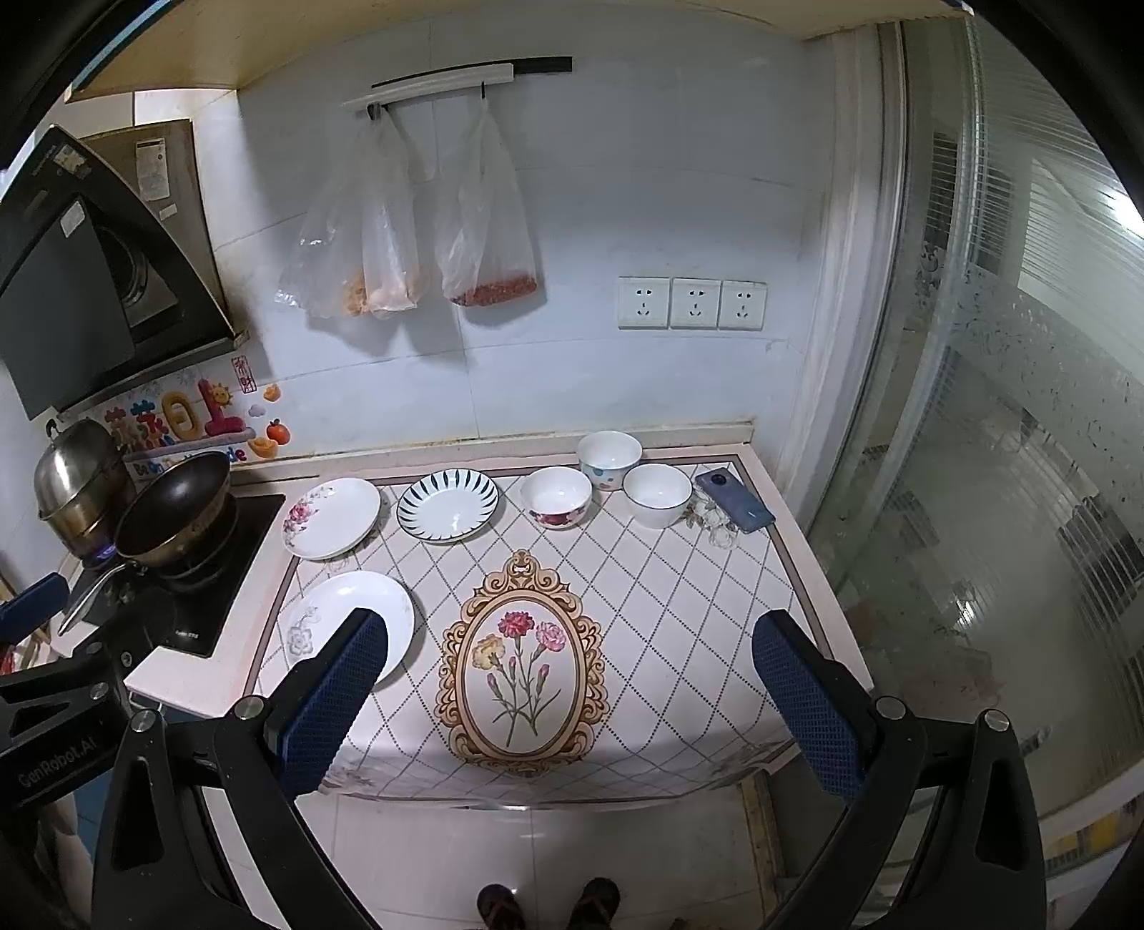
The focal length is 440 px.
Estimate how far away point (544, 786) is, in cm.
53.1
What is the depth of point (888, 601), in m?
0.590
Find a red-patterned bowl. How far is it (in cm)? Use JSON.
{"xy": [556, 496], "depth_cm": 76.8}
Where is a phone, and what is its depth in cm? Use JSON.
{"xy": [736, 501], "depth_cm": 75.1}
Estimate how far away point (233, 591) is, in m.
0.620
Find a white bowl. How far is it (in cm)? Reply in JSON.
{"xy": [657, 494], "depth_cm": 73.8}
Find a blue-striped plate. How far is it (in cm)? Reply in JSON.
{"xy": [447, 504], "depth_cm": 78.5}
